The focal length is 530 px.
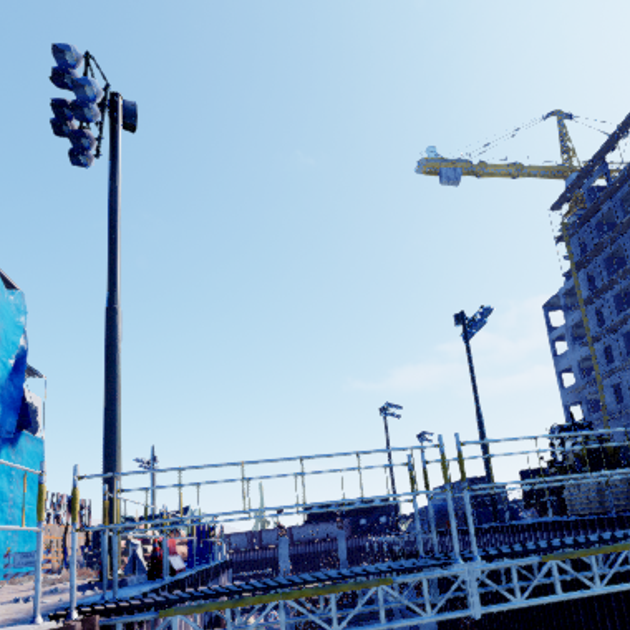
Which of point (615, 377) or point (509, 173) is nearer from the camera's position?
point (615, 377)

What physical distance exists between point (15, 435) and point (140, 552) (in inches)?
857

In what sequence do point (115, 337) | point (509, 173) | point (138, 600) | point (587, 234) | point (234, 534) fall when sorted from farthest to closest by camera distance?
point (509, 173) > point (234, 534) > point (587, 234) > point (115, 337) > point (138, 600)

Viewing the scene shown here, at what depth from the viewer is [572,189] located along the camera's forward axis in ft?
181

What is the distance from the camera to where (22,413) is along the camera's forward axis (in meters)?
30.2

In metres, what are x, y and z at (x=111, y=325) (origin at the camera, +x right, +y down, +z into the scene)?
(-4.23, 0.36, 12.11)

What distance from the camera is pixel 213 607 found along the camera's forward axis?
194 inches

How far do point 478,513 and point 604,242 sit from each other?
112ft

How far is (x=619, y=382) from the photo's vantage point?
47862 millimetres

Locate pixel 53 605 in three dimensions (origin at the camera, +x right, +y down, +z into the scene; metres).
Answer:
(-3.44, 3.93, 7.09)

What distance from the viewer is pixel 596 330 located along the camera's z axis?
5135 cm

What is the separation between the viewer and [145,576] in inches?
423

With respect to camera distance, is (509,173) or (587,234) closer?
(587,234)

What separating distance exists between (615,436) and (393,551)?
2528cm

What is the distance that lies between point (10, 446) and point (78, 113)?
860 inches

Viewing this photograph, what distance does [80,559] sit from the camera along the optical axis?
127ft

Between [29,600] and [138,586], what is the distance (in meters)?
1.58

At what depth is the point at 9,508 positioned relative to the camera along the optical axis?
28.1m

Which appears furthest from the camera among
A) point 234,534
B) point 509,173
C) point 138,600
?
point 509,173

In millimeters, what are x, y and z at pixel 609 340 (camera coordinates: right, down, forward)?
(29379, 2664, 49471)

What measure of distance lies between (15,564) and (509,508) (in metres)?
23.3

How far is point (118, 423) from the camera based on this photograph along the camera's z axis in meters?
11.3

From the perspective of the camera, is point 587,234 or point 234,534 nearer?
point 587,234
